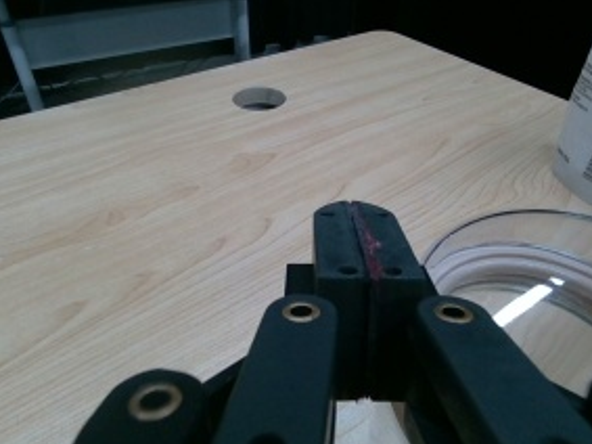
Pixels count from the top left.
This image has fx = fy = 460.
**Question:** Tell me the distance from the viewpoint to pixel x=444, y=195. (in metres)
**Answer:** 0.32 metres

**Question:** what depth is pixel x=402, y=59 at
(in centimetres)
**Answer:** 50 centimetres

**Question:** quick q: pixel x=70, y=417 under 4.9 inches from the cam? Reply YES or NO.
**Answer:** NO

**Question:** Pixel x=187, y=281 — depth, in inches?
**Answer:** 10 inches

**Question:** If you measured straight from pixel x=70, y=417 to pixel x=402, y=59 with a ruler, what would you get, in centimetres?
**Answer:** 46 centimetres

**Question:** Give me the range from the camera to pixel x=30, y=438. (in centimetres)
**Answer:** 19 centimetres

